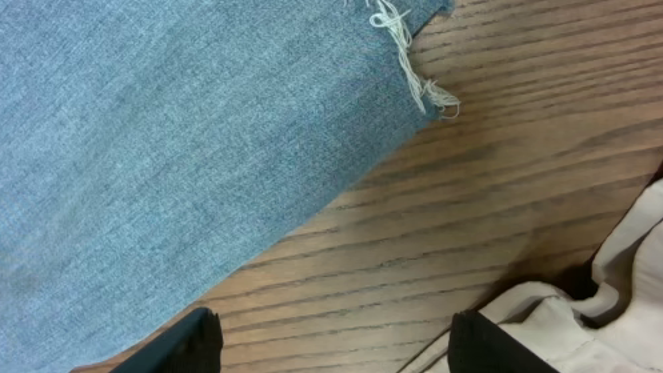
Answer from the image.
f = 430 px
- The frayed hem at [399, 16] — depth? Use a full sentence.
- The depth of the frayed hem at [399, 16] is 16.2 cm.
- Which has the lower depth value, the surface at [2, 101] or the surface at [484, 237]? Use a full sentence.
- Depth-wise, of the surface at [2, 101] and the surface at [484, 237], the nearer is the surface at [484, 237].
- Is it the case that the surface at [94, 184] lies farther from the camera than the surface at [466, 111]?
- yes
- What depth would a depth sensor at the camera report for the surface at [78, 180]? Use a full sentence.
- Relative to the camera, the surface at [78, 180] sits at a depth of 21.0 cm.
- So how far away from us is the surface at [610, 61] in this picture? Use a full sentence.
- Looking through the camera, the surface at [610, 61] is about 15.3 cm away.
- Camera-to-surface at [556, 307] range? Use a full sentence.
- The distance between the camera and the surface at [556, 307] comes out to 16.3 cm.
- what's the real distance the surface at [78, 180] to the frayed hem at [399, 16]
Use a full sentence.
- distance from the surface at [78, 180] to the frayed hem at [399, 16] is roughly 16.8 cm
